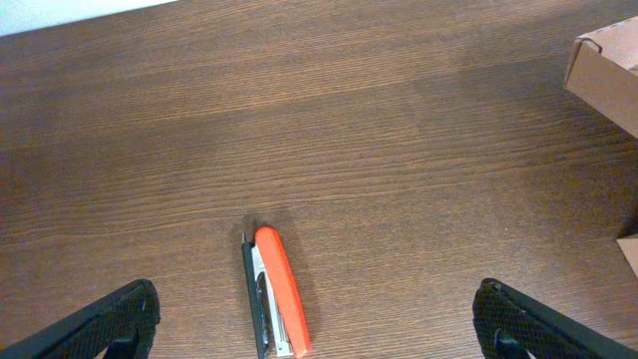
Please say if the red stapler at 280,300 is on the left or right of the tool.

Left

Using the camera on the wrist, should the hand be nudged up or down to point right at the red stapler at 280,300?

Down

I'd like the distance from the camera to the red stapler at 280,300.

25.6cm

